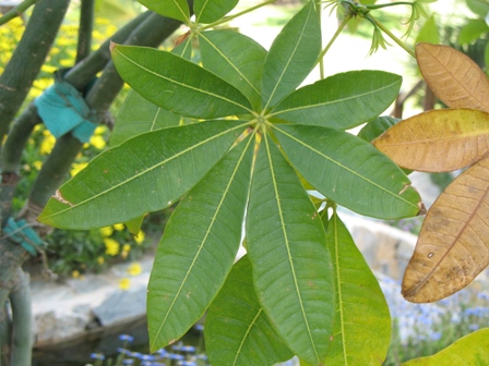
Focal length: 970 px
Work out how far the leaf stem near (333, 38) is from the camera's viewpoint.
0.677 m
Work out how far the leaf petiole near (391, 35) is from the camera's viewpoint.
0.681 m
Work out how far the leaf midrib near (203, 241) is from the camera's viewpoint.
0.617 m
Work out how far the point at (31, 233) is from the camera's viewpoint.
1.041 m
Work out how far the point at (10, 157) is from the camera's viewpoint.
1.074 m
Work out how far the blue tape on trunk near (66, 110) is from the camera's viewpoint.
0.999 m
